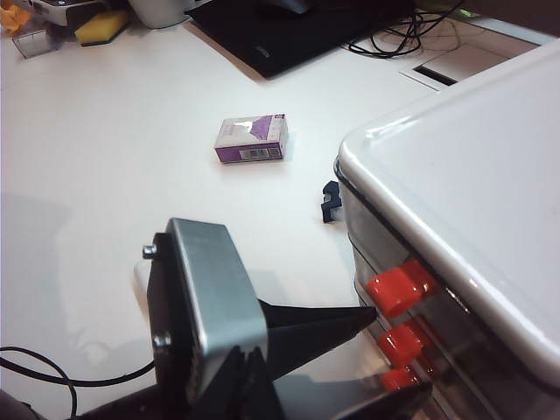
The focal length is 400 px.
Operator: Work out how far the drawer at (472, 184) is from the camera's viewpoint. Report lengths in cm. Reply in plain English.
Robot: Depth: 15 centimetres.
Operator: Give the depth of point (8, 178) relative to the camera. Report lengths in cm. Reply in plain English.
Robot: 54 centimetres or so.
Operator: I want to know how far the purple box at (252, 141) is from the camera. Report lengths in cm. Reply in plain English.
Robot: I'd estimate 44 centimetres.
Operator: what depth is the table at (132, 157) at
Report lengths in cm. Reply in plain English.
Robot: It's 51 centimetres away.
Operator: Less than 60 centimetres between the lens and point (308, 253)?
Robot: Yes
